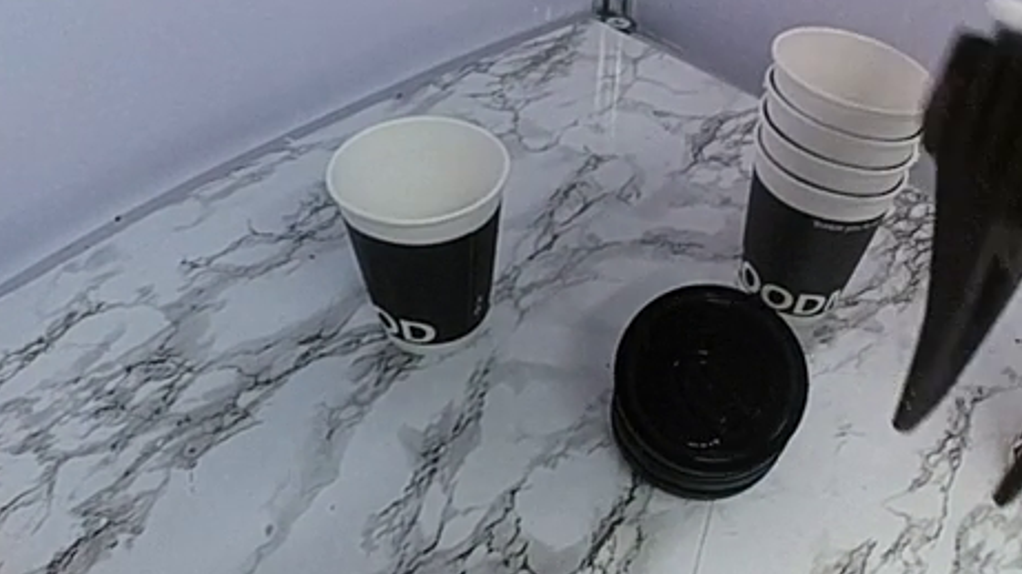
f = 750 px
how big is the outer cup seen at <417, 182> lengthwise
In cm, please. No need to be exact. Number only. 12
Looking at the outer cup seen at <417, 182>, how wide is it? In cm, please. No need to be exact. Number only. 8
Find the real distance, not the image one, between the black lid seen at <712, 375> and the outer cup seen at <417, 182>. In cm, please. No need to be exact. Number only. 17
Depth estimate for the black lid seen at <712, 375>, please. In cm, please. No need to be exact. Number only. 34
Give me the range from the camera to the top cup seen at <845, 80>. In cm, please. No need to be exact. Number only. 33
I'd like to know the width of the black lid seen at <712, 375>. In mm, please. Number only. 91
